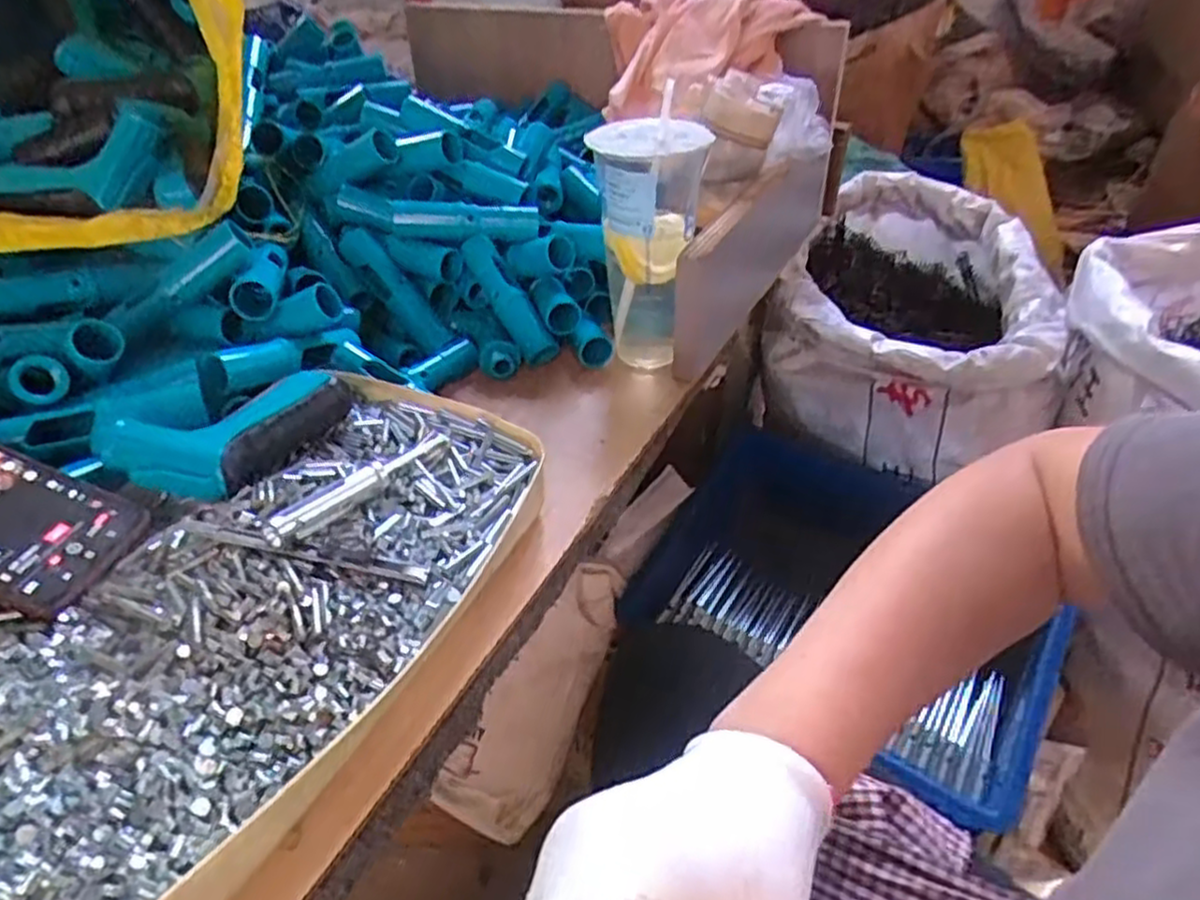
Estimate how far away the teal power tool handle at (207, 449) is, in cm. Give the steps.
Edges: (102, 464), (352, 400)
Real span ~ 15.9 cm
Span in the image = sqrt((352 - 102)**2 + (464 - 400)**2) = 258 px
Focal length ~ 750 px
Depth = focal length * real span / span in the image = 750 * 15.9 / 258 = 46.2 cm
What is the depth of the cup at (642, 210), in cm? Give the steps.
Edges: (635, 119), (671, 364)
Real span ~ 19.9 cm
Span in the image = sqrt((671 - 635)**2 + (364 - 119)**2) = 248 px
Depth = focal length * real span / span in the image = 750 * 19.9 / 248 = 60.2 cm
